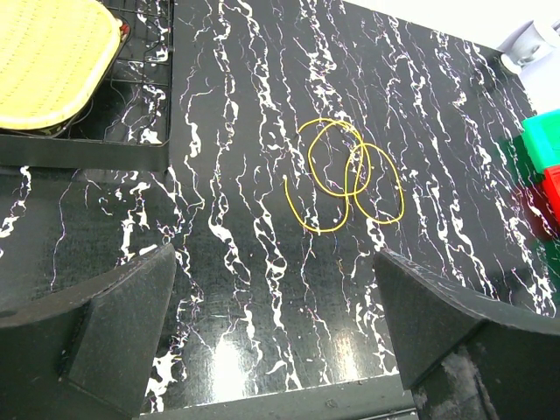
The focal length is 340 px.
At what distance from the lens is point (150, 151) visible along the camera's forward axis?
0.346 m

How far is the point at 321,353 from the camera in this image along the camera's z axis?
1.246ft

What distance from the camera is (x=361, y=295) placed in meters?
0.429

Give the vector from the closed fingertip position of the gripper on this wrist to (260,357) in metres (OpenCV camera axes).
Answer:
(-0.020, 0.131, 0.206)

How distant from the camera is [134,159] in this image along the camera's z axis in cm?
35.4

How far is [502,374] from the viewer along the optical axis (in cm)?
6.8

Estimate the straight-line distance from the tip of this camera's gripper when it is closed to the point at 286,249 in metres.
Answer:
0.270

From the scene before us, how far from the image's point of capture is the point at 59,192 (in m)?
0.350

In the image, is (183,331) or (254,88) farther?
(254,88)

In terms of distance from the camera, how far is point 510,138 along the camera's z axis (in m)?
0.717

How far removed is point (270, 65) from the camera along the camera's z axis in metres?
0.543

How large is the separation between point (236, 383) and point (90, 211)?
0.758 ft

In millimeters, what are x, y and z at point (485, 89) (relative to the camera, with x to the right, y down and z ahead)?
(464, -281, 767)

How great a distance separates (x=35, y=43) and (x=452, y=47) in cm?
81.9

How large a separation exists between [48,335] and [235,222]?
1.130 ft

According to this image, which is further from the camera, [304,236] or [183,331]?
[304,236]

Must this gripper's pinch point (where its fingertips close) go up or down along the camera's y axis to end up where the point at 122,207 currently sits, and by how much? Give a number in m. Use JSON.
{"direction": "up", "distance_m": 0.025}

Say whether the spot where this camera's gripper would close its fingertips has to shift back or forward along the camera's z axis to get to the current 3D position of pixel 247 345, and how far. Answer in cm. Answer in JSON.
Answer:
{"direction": "forward", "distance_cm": 20.6}

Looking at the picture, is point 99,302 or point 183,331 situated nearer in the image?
point 99,302

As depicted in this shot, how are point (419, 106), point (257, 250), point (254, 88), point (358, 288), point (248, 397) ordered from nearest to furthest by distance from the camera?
point (248, 397), point (257, 250), point (358, 288), point (254, 88), point (419, 106)

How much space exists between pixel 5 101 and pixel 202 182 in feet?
0.673

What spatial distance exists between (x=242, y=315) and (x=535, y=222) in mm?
582

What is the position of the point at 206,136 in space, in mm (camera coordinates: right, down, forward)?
(-98, -100, 444)

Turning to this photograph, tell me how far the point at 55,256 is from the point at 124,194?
91 millimetres

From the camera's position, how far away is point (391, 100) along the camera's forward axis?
0.620 m

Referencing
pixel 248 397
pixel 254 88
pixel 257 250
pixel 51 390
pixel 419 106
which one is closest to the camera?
pixel 51 390

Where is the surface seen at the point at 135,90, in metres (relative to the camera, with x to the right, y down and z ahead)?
(-0.187, -0.157, 0.433)
